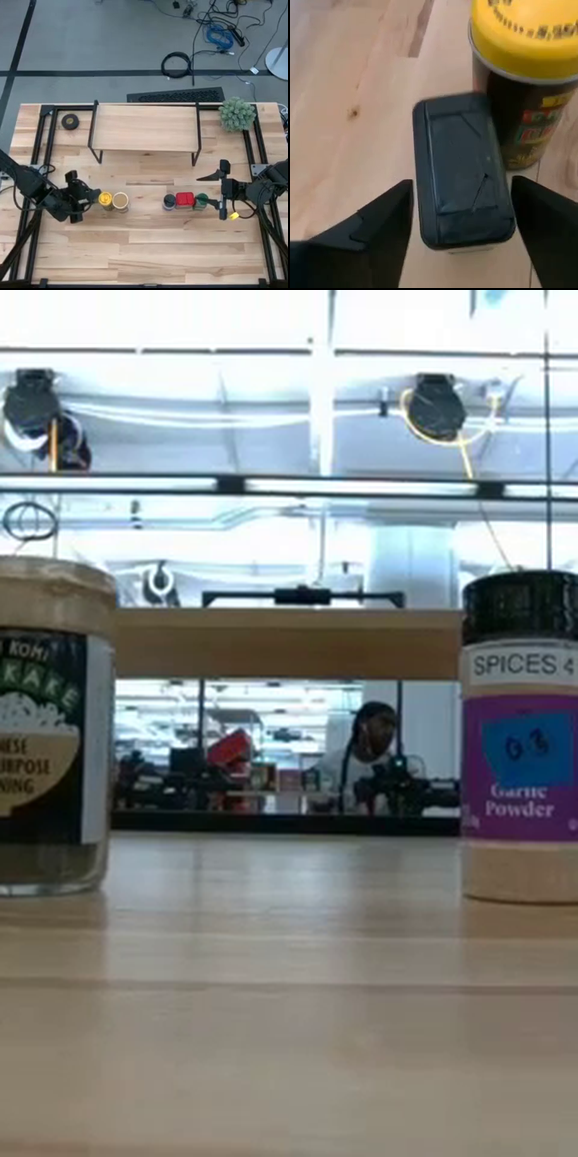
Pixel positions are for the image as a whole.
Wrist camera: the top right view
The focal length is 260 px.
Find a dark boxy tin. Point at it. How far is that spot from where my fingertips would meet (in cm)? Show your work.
Where the fingertips would meet: at (461, 191), depth ≈ 11.0 cm
Dark boxy tin: at (463, 173), depth ≈ 9.2 cm
Forward = object depth - fingertip depth = 9.2 - 11.0 = -1.8 cm
Right of the fingertips ≈ -0.1 cm
Down from the fingertips ≈ -1.0 cm
Straight-line distance = √(forward² + right² + down²) = √((-1.8)² + (-0.1)² + (-1.0)²) = 2.1 cm
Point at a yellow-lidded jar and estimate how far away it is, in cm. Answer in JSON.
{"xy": [544, 72], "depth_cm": 8.0}
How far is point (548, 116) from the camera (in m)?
0.107
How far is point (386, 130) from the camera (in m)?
0.193
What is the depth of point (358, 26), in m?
0.239
